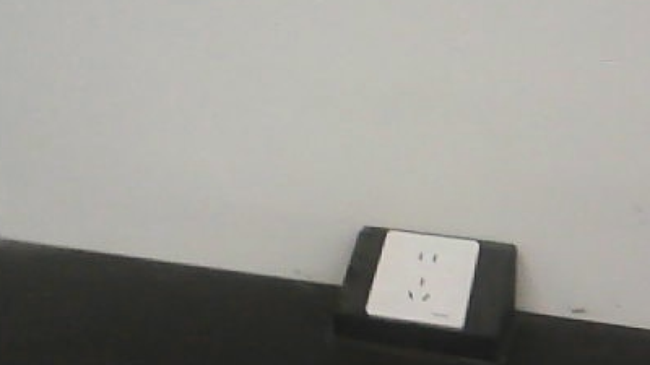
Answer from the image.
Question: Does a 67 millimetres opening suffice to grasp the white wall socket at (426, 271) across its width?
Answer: no

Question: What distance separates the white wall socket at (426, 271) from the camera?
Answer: 0.708 metres

